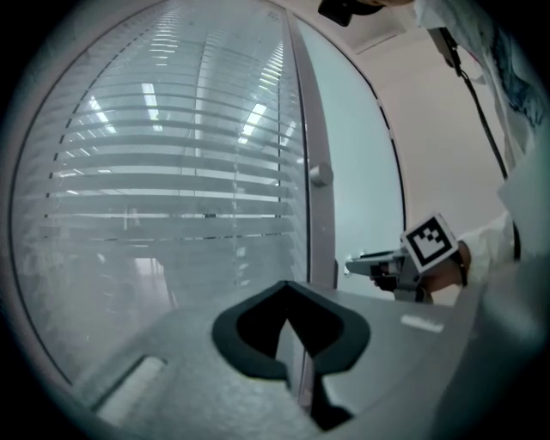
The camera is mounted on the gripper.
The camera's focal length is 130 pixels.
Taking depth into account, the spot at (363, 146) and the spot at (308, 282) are 451 millimetres apart.
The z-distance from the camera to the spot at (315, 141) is 164 millimetres.
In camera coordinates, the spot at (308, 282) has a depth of 146 millimetres.
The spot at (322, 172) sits 146 millimetres from the camera.
